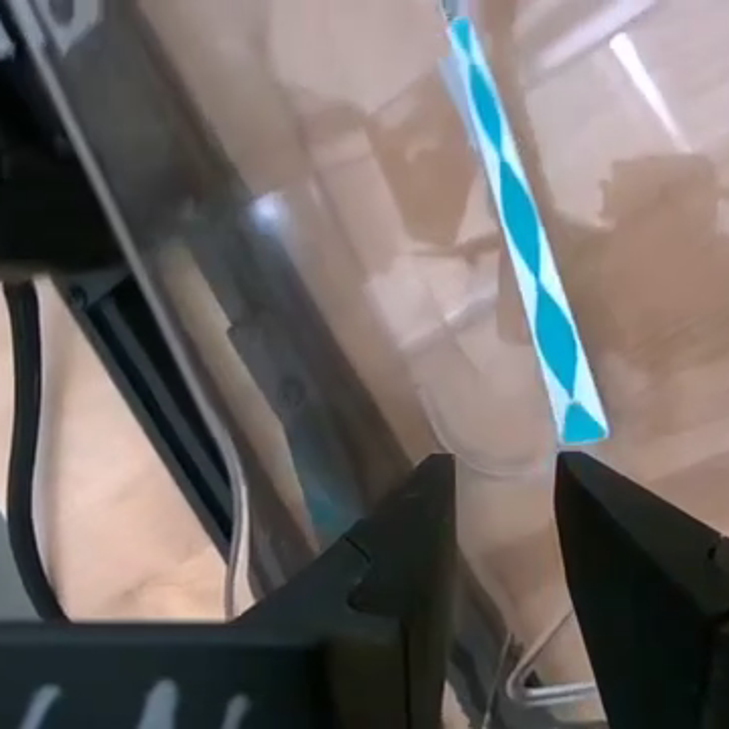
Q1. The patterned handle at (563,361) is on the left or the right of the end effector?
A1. Right.

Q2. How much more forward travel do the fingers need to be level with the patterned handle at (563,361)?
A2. 89 mm.

